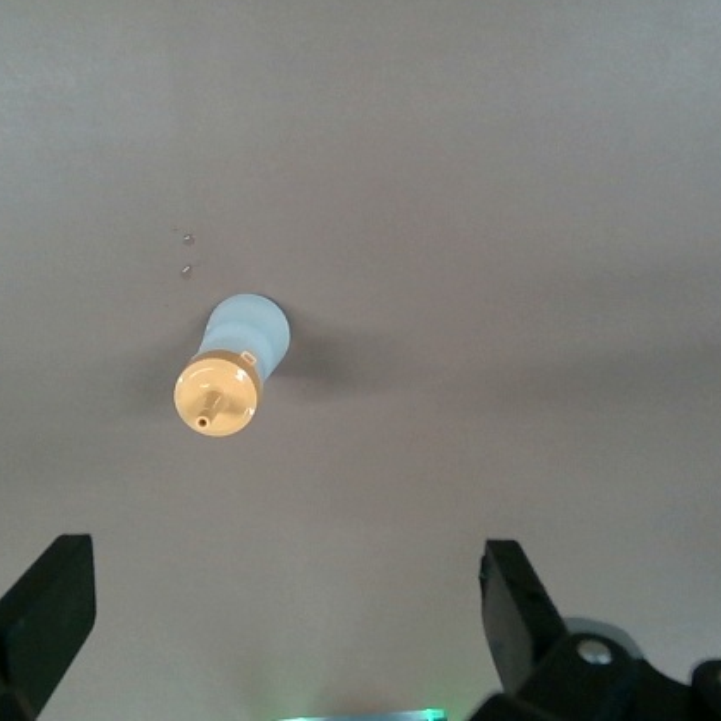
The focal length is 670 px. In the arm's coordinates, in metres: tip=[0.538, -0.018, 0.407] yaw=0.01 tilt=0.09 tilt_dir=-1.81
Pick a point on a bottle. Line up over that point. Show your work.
Bottle: at (221, 384)
Spot straight below the gripper: (331, 283)
Offset right in the image ~ -0.065 m
Offset up in the image ~ -0.037 m
Image right, in the arm's axes = (cos(yaw), sin(yaw)) = (cos(0.01), sin(0.01)) = (1.000, 0.010)
Image up, in the arm's axes = (-sin(yaw), cos(yaw)) = (-0.010, 1.000)
Move = offset right * image right + offset up * image up = -0.065 * (1.000, 0.010) + (-0.037) * (-0.010, 1.000) = (-0.065, -0.038) m
New position = tip + move = (0.538, -0.018) + (-0.065, -0.038) = (0.473, -0.056) m
Distance to move = sqrt((-0.065)**2 + (-0.038)**2) = 0.075 m
Lined up before the move (within 0.02 m)? 0.075 >= 0.02, so no
